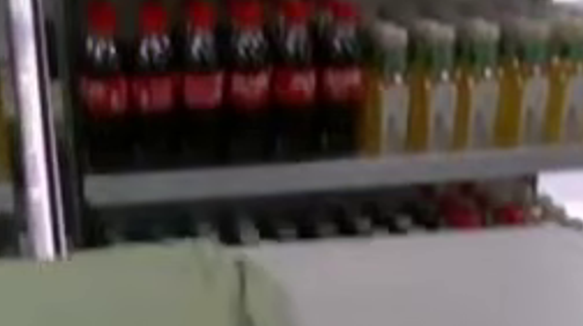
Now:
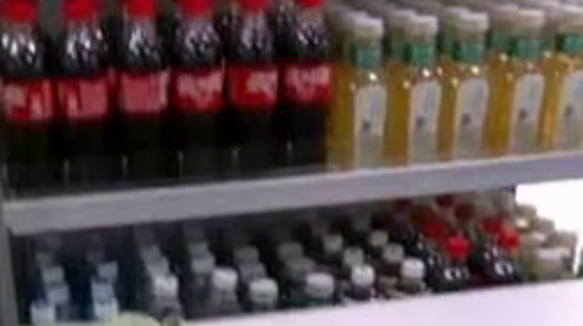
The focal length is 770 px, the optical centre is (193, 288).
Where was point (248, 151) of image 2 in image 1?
[290, 140]
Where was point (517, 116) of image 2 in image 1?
[525, 114]
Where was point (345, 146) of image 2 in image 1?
[373, 138]
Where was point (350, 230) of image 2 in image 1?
[378, 212]
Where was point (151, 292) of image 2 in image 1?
hidden
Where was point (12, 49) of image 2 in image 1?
[96, 52]
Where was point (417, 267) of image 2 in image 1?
hidden
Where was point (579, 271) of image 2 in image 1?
hidden
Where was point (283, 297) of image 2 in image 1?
hidden
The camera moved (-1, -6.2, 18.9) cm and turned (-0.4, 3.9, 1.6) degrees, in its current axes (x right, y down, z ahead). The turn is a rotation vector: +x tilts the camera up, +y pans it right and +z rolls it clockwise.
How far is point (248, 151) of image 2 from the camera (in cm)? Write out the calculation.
In image 1: (290, 140)
Lens distortion: small
Without the rotation = (290, 140) rotated by (0.4, -3.9, -1.6) degrees = (233, 133)
Parallax in y = 133 - 151 = -18 px
Pixels from centre = 133 - 288 = -155 px
Depth = (focal length × move down - pixels from centre × move ahead) / parallax = (770 × (-6.2) - (-155) × 18.9) / (-18) = (-4774 - (-2929.5)) / (-18) = -1844.5 / (-18) = 102.5 cm
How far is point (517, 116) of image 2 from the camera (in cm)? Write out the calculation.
In image 1: (525, 114)
Lens distortion: small
Without the rotation = (525, 114) rotated by (0.4, -3.9, -1.6) degrees = (460, 105)
Parallax in x = 460 - 517 = -57 px
Pixels from centre = 460 - 193 = 267 px
Depth = (focal length × move right - pixels from centre × move ahead) / parallax = (770 × (-1) - 267 × 18.9) / (-57) = (-770 - 5046.3) / (-57) = -5816.3 / (-57) = 102.0 cm
